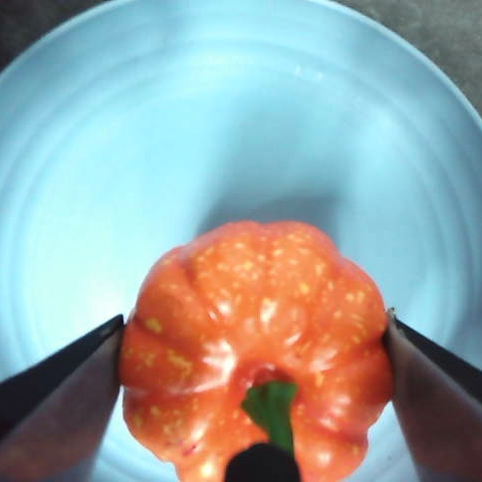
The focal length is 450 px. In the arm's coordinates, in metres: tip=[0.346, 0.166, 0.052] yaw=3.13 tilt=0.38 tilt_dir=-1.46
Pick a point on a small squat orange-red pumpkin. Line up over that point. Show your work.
Small squat orange-red pumpkin: at (254, 303)
Where the gripper would land: (254, 326)
Error right in the image ≈ 0.001 m
Error up in the image ≈ 0.010 m
Image right, in the arm's axes = (cos(yaw), sin(yaw)) = (cos(3.13), sin(3.13)) = (-1.000, 0.012)
Image up, in the arm's axes = (-sin(yaw), cos(yaw)) = (-0.012, -1.000)
Move = error right × image right + error up × image up = 0.001 × (-1.000, 0.012) + 0.010 × (-0.012, -1.000) = (-0.001, -0.010) m
Target = tip + move = (0.346, 0.166) + (-0.001, -0.010) = (0.345, 0.156) m
Length of the move = √((-0.001)² + (-0.010)²) = 0.010 m
Lined up to begin with (within 0.02 m)? 0.010 < 0.02, so yes
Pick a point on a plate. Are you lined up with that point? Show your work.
Plate: at (159, 121)
Where the gripper would land: (254, 326)
Error right in the image ≈ -0.039 m
Error up in the image ≈ 0.070 m
Image right, in the arm's axes = (cos(yaw), sin(yaw)) = (cos(3.13), sin(3.13)) = (-1.000, 0.012)
Image up, in the arm's axes = (-sin(yaw), cos(yaw)) = (-0.012, -1.000)
Move = error right × image right + error up × image up = -0.039 × (-1.000, 0.012) + 0.070 × (-0.012, -1.000) = (0.038, -0.070) m
Target = tip + move = (0.346, 0.166) + (0.038, -0.070) = (0.384, 0.096) m
Length of the move = √(0.038² + (-0.070)²) = 0.080 m
Lined up (within 0.02 m)? 0.080 ≥ 0.02, so no
